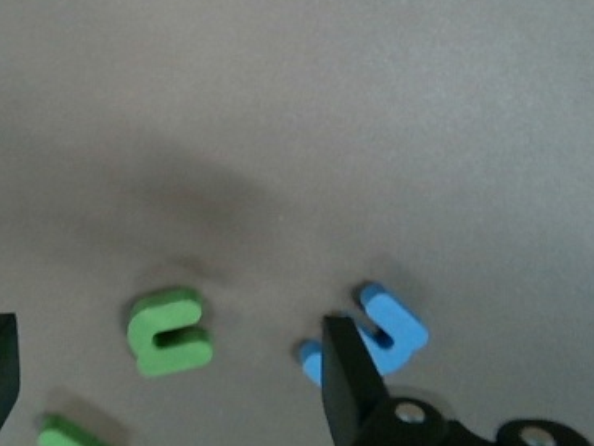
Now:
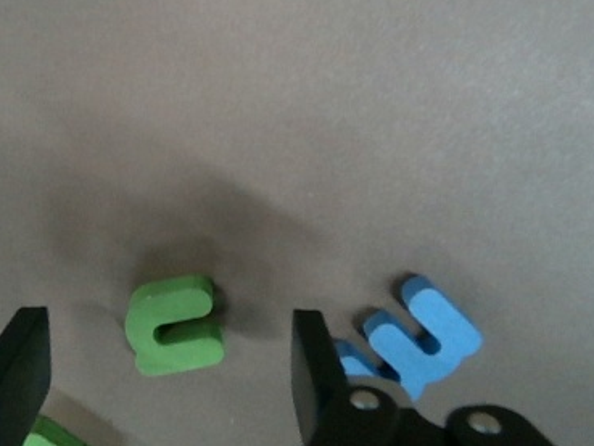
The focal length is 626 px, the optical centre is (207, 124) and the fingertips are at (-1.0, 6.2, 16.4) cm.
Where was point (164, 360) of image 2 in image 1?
[161, 362]
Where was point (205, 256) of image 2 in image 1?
[192, 268]
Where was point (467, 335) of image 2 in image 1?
[416, 332]
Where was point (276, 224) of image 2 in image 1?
[252, 242]
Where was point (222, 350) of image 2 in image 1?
[211, 351]
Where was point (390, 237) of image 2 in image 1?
[349, 251]
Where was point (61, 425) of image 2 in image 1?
[73, 421]
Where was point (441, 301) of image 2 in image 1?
[393, 304]
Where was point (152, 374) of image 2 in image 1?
[151, 374]
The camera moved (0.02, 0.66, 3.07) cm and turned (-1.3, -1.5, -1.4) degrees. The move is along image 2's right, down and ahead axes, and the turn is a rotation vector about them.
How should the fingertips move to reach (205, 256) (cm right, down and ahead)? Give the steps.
In image 1: (192, 268)
Lens distortion: small
Corrected for the turn = (192, 268) rotated by (1.3, 1.5, 1.4) degrees = (205, 253)
Shift in y = 253 - 256 = -3 px, too small to triangulate
Depth ≈ 16.5 cm
Right of the camera = (x - centre x) × depth / focal length = (205 - 207) × 16.5 / 626 = -0.1 cm
Down from the camera = (y - centre y) × depth / focal length = (256 - 124) × 16.5 / 626 = 3.5 cm
From the fingertips = (right, down, depth) - fingertips = (-0.1, 3.5, 16.5) - (-1.0, 6.2, 16.4) = (0.9, -2.7, 0.1) cm
Between the fingers? no
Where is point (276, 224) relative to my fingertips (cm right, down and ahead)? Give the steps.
In image 1: (252, 242)
Lens distortion: small
Corrected for the turn = (252, 242) rotated by (1.3, 1.5, 1.4) degrees = (266, 229)
Shift in x = 266 - 276 = -10 px
Pixels from centre = 266 - 207 = 59 px
Depth = (focal length × move right - pixels from centre × move ahead) / shift = (626 × 0.02 - 59 × 3.07) / (-10) = (12.52 - 181.13) / (-10) = -168.61 / (-10) = 16.9 cm
Right of the camera = (x - centre x) × depth / focal length = (276 - 207) × 16.9 / 626 = 1.9 cm
Down from the camera = (y - centre y) × depth / focal length = (224 - 124) × 16.9 / 626 = 2.7 cm
From the fingertips = (right, down, depth) - fingertips = (1.9, 2.7, 16.9) - (-1.0, 6.2, 16.4) = (2.9, -3.5, 0.5) cm
Between the fingers? no
